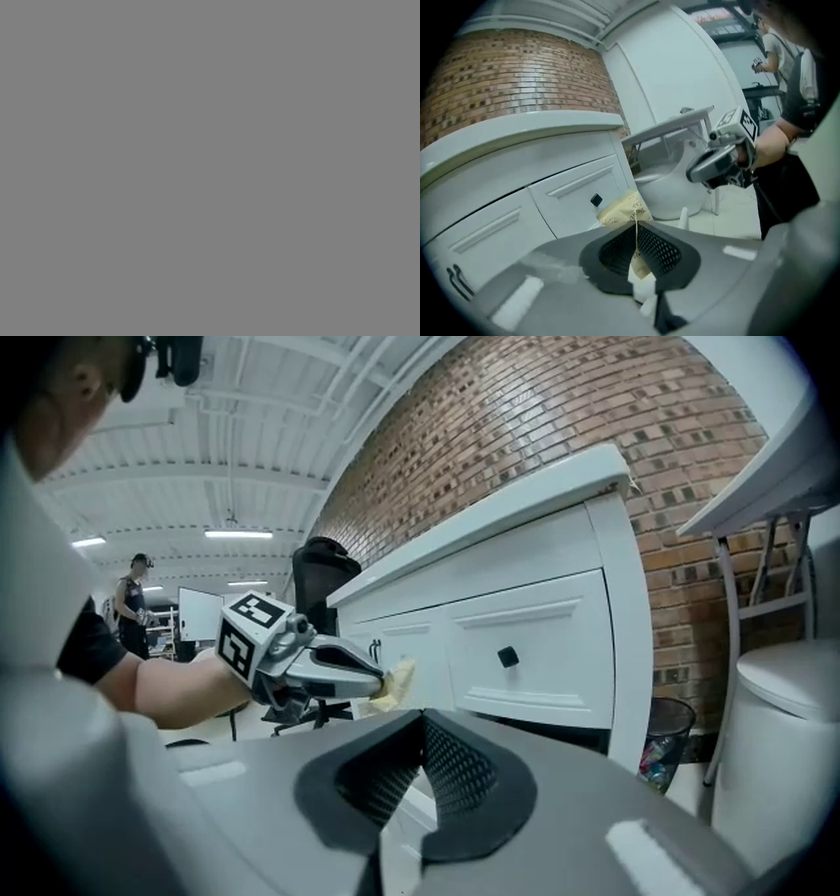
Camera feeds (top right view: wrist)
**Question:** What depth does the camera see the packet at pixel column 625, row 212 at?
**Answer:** 12.4 centimetres

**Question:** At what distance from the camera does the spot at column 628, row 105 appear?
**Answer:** 109.7 centimetres

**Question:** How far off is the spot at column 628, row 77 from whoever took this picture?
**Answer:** 95.9 centimetres

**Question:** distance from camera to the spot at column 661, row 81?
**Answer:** 83.6 centimetres

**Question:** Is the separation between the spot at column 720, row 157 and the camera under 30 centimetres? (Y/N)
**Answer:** Y

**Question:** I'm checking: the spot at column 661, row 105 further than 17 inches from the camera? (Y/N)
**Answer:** Y

